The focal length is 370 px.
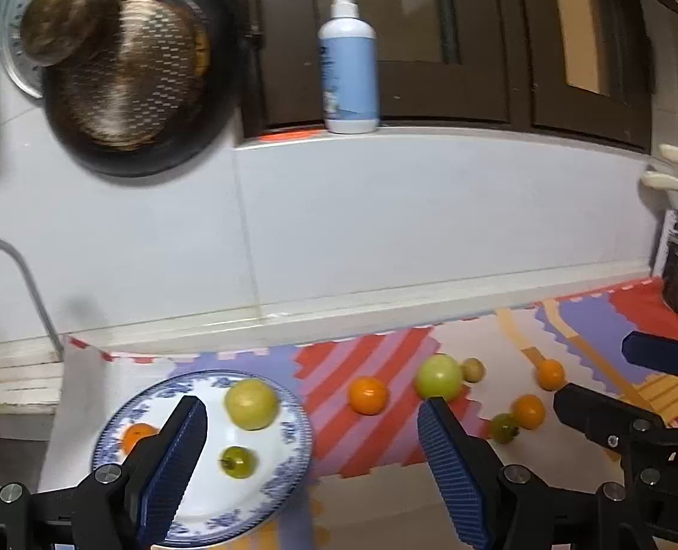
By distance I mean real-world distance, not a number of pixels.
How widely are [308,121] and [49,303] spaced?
1.344ft

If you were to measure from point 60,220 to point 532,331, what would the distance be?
616mm

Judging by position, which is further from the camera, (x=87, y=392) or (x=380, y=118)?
(x=380, y=118)

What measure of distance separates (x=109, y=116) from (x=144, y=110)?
0.121 ft

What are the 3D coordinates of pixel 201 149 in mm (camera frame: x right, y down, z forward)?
(-137, -130, 339)

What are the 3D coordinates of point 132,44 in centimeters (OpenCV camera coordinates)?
(-18.0, -21.7, 24.4)

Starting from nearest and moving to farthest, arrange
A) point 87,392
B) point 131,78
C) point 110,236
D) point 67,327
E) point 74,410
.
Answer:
point 131,78
point 74,410
point 87,392
point 110,236
point 67,327

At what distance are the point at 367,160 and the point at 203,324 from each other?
27.0cm

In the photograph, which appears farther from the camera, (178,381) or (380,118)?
(380,118)

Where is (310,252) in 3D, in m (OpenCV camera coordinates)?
(-0.032, -0.025, 0.414)

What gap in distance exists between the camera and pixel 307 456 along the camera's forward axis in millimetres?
281

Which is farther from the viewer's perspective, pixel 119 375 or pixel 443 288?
pixel 443 288

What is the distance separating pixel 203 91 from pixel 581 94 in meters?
0.556

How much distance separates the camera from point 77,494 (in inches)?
2.16

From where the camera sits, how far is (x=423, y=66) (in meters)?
0.410

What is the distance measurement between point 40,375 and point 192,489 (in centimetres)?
33.5

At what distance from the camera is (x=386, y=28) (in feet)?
1.279

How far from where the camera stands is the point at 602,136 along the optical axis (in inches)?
18.99

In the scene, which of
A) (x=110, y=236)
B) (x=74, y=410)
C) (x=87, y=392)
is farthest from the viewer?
(x=110, y=236)

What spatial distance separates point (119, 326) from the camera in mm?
403

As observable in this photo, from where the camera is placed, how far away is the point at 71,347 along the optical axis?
0.311 meters

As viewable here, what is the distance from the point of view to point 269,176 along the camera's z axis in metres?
0.370

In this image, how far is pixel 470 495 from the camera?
0.069 metres
